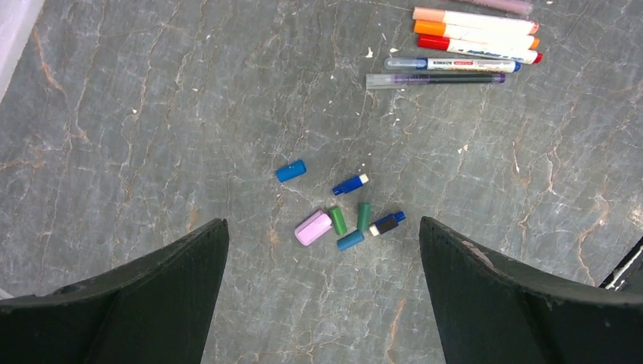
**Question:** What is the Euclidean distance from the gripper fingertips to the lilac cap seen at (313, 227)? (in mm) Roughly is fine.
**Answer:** Straight-line range from the fingertips to the lilac cap seen at (313, 227): 214 mm.

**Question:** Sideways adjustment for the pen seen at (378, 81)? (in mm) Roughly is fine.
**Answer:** The side-to-side move that centers the gripper on the pen seen at (378, 81) is 58 mm right.

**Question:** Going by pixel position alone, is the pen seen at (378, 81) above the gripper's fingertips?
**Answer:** Yes.

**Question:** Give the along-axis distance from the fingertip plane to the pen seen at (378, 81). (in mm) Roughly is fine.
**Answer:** Along the tool axis, the pen seen at (378, 81) sits beyond the tool tip by 219 mm.

